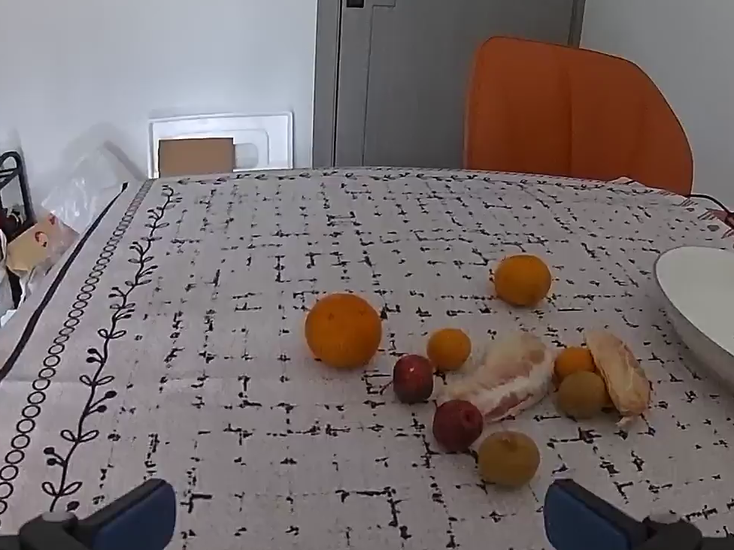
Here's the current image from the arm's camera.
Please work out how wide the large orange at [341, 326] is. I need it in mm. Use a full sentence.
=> Side to side, the width of the large orange at [341, 326] is about 41 millimeters.
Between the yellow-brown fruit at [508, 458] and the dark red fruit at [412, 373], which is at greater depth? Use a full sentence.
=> When the yellow-brown fruit at [508, 458] and the dark red fruit at [412, 373] are compared by camera distance, the farther is the dark red fruit.
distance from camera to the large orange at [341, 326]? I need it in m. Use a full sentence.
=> In this image, the depth of the large orange at [341, 326] is roughly 0.296 meters.
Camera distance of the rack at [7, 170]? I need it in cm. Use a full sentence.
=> The z-distance from the camera to the rack at [7, 170] is 148.1 centimeters.
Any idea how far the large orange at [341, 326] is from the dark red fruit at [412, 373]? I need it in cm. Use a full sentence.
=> As the crow flies, the large orange at [341, 326] to the dark red fruit at [412, 373] is 4.6 centimeters.
